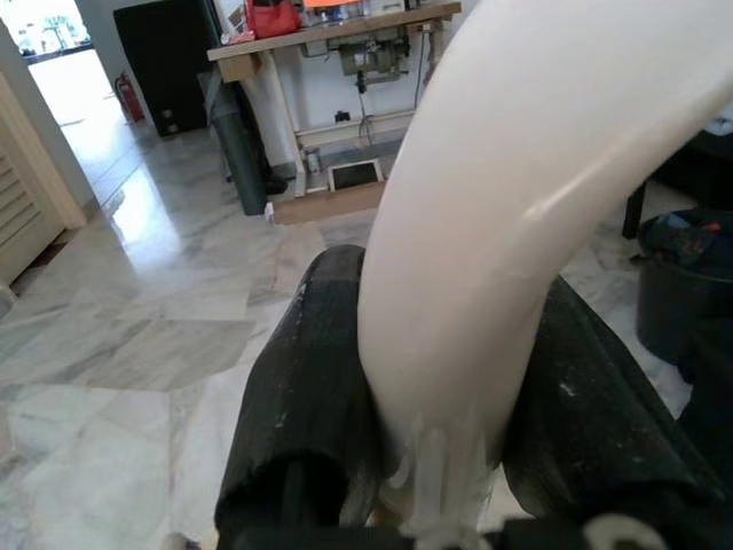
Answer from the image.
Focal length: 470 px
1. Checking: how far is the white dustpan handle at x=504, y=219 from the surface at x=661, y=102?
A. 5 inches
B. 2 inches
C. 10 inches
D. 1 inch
D
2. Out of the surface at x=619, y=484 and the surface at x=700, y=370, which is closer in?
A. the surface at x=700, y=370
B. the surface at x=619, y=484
B
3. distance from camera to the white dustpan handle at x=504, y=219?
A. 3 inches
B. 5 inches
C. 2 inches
A
